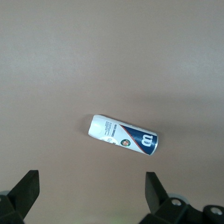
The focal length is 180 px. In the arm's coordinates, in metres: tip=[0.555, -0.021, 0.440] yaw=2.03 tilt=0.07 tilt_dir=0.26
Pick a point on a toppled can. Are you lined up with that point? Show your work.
Toppled can: pixel (123, 135)
Where the gripper would land: (102, 111)
Offset right in the picture: about 0.063 m
Offset up in the picture: about -0.062 m
Picture right, in the arm's axes = (cos(yaw), sin(yaw)) = (cos(2.03), sin(2.03)) = (-0.443, 0.896)
Picture up, in the arm's axes = (-sin(yaw), cos(yaw)) = (-0.896, -0.443)
Move = offset right * picture right + offset up * picture up = 0.063 * (-0.443, 0.896) + (-0.062) * (-0.896, -0.443) = (0.028, 0.084) m
New position = tip + move = (0.555, -0.021) + (0.028, 0.084) = (0.583, 0.063) m
Length of the move = sqrt(0.028^2 + 0.084^2) = 0.089 m
Lined up (within 0.02 m)? 0.089 >= 0.02, so no
